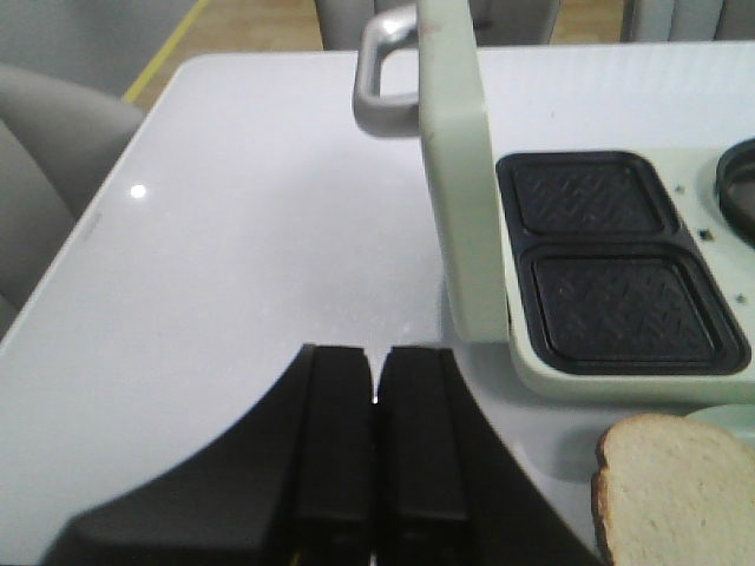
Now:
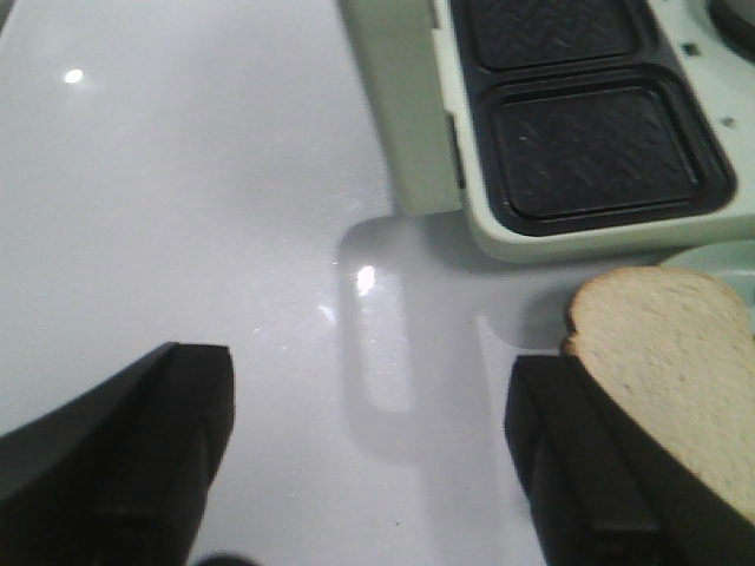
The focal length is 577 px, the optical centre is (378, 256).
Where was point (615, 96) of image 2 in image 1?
[641, 265]
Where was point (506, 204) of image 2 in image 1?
[546, 344]
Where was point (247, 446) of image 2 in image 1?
hidden
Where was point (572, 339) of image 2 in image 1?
[603, 472]
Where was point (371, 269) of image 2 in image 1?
hidden
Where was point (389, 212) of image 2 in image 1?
[437, 339]
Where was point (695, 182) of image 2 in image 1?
[713, 346]
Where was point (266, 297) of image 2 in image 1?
hidden
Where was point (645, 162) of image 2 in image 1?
[668, 323]
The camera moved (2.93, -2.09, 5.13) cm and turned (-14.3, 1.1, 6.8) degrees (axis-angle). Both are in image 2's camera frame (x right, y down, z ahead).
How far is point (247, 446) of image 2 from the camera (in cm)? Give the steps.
Match in image 1: hidden, so can't triangulate
Estimated depth ≈ 33.7 cm
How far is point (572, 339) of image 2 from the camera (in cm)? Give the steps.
Match in image 1: (603, 472)
Lens distortion: small
Corrected for the turn = (603, 472) rotated by (14.3, -1.1, -6.8) degrees = (593, 293)
Parallax in y = 293 - 339 = -46 px
Pixels from centre = 293 - 256 = 37 px
Depth = (focal length · move down - pixels from centre · move ahead) / parallax = (577 · (-2.09) - 37 · 5.13) / (-46) = (-1205.93 - 189.81) / (-46) = -1395.74 / (-46) = 30.3 cm
